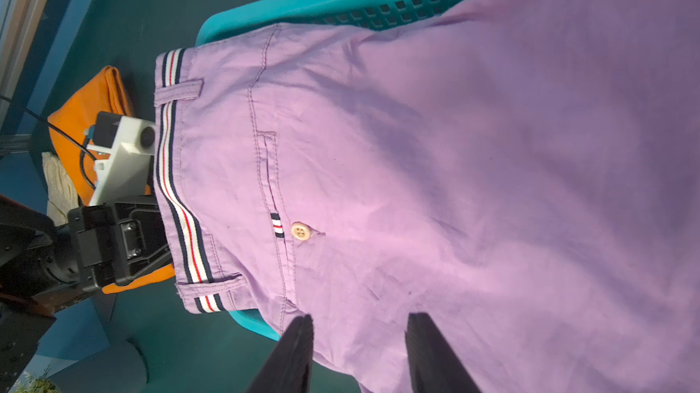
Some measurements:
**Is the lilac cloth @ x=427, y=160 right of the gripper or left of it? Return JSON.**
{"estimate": "right"}

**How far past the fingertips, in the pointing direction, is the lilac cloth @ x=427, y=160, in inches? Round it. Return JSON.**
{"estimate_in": 3}

